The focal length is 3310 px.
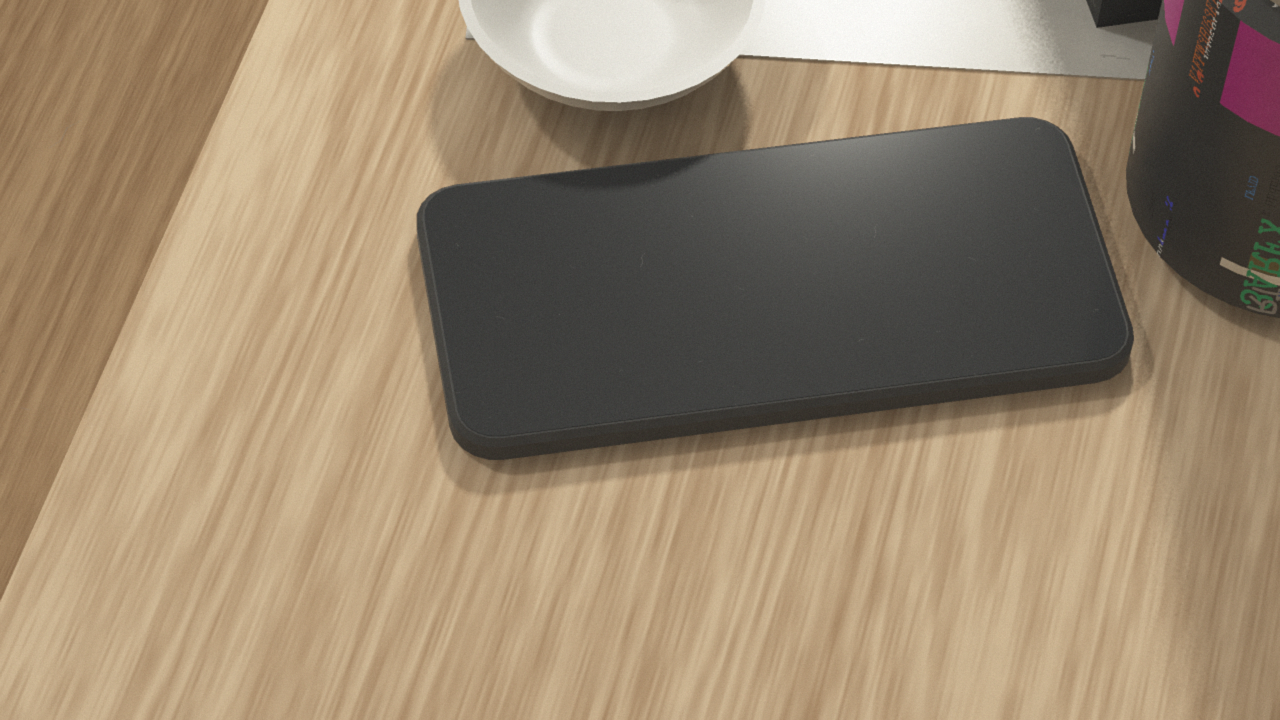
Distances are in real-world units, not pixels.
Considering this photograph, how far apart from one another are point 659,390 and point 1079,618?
10.8 centimetres

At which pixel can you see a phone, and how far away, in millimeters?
(767, 287), 770 millimeters

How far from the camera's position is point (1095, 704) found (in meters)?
0.715

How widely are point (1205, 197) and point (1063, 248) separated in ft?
0.134

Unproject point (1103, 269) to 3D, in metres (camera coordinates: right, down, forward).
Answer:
(0.109, -0.021, 0.775)

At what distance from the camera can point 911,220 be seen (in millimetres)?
783

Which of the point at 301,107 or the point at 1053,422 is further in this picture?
the point at 301,107

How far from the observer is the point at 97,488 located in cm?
74.2

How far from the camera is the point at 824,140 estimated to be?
799mm

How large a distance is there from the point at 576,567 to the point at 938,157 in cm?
14.2

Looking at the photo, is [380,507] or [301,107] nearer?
[380,507]

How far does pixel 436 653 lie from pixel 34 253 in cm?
103.2

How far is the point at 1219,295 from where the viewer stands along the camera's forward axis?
0.772 metres

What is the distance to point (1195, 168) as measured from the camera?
749 mm

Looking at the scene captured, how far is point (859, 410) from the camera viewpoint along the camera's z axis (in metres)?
0.756

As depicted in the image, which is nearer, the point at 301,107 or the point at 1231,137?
the point at 1231,137

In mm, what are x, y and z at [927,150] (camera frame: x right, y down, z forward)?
(69, -50, 796)

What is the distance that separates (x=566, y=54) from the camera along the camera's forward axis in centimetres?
81.6
